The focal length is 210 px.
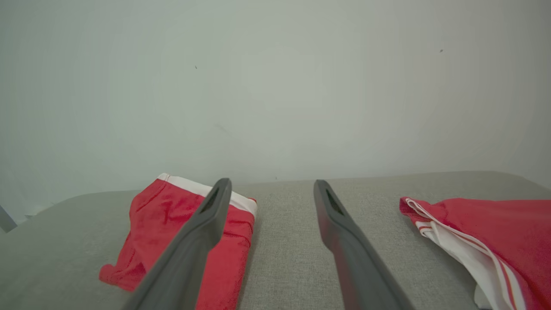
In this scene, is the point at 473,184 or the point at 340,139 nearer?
the point at 473,184

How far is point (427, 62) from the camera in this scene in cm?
46.2

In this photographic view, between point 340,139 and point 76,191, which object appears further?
point 76,191

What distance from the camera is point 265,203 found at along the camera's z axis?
0.388 meters

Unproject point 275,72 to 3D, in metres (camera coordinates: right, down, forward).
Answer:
(0.002, -0.242, 0.534)

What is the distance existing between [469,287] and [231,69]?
1.945ft

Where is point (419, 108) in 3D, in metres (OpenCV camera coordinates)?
(0.345, -0.146, 0.500)

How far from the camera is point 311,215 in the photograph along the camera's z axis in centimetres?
32.2

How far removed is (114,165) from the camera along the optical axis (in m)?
0.748

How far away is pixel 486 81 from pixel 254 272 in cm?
62.1

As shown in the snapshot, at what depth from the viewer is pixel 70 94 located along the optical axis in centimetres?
66.0

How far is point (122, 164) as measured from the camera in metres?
0.739

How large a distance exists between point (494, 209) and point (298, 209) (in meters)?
0.244

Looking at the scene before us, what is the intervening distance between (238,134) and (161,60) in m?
0.284

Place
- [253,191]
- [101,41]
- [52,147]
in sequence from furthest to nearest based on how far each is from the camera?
[52,147], [101,41], [253,191]

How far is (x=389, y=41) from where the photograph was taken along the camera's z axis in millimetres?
462

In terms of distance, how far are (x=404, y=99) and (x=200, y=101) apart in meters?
0.524

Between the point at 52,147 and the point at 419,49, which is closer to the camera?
the point at 419,49

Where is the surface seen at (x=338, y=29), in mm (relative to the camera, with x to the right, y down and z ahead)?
(144, -313, 474)

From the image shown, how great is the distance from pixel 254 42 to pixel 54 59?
2.026 ft

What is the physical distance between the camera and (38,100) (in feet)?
2.226

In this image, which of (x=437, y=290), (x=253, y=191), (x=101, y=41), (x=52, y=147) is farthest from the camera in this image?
(x=52, y=147)

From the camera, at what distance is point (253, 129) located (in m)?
0.599
